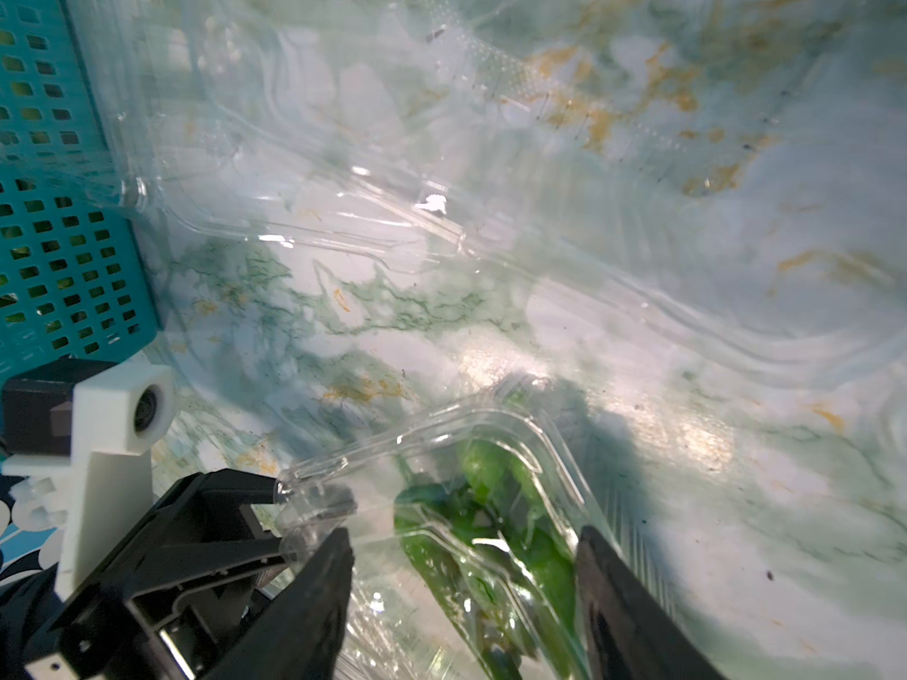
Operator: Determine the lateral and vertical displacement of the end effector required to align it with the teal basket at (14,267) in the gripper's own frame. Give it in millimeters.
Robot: 239 millimeters left; 25 millimeters up.
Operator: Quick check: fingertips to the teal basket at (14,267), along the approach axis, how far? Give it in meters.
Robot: 0.136 meters.
